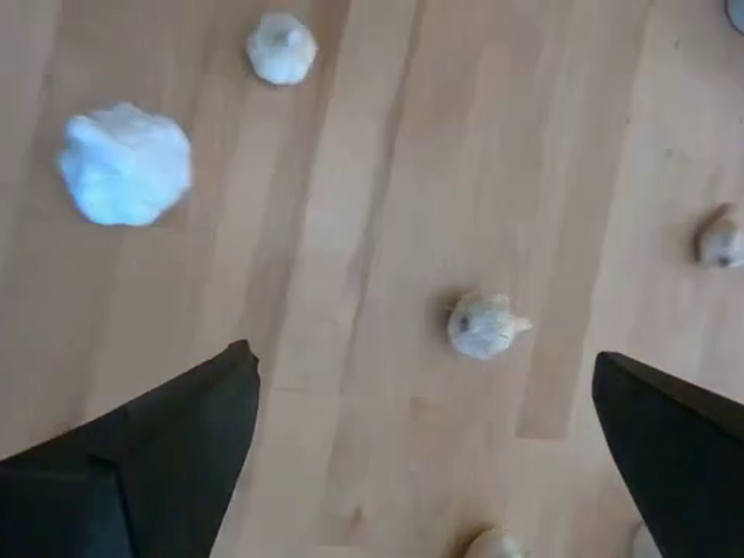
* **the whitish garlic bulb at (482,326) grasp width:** 4.5 cm
